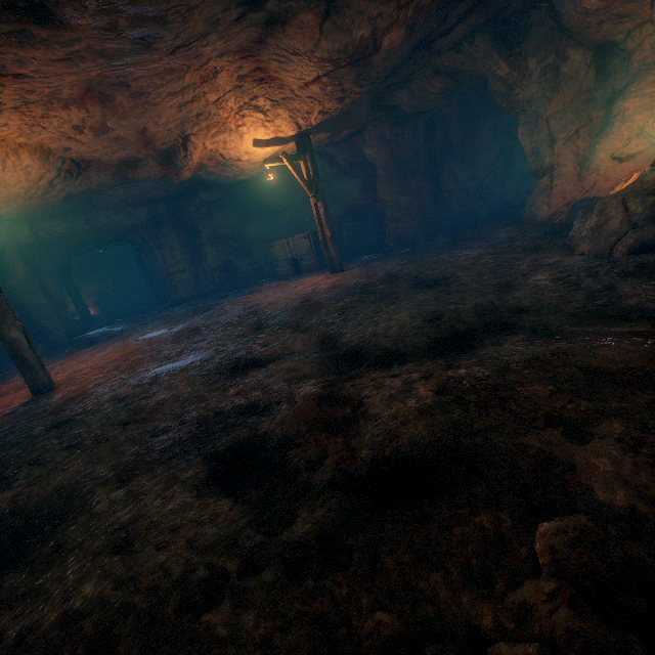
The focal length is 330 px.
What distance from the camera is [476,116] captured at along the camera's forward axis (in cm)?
1392

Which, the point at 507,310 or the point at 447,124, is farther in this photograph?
the point at 447,124

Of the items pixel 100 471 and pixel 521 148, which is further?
pixel 521 148

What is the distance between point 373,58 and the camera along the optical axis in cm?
655

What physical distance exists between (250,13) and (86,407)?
6620 mm

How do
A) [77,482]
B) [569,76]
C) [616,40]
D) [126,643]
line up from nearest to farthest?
[126,643] < [77,482] < [616,40] < [569,76]

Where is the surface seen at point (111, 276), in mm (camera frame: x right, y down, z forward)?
(-15511, -3630, 23469)

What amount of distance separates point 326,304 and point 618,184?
6.37 metres

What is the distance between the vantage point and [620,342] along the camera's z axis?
8.23 feet

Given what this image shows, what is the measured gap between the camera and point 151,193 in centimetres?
1471

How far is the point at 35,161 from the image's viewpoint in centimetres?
838

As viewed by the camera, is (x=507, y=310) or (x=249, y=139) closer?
(x=507, y=310)

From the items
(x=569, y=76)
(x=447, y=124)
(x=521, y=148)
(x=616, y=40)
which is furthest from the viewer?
(x=521, y=148)

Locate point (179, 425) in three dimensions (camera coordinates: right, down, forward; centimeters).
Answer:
(-150, 99, 332)

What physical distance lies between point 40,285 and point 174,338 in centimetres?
1110

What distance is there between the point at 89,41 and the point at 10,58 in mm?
1141

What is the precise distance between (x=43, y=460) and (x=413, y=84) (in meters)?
12.7

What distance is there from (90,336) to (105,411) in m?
11.3

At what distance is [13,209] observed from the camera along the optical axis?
31.2 feet

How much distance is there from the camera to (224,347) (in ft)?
19.7

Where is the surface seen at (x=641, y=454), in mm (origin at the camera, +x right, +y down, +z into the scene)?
(1433, 582, 1496)

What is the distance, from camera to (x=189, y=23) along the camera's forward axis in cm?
500

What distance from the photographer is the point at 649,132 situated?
7.02 meters
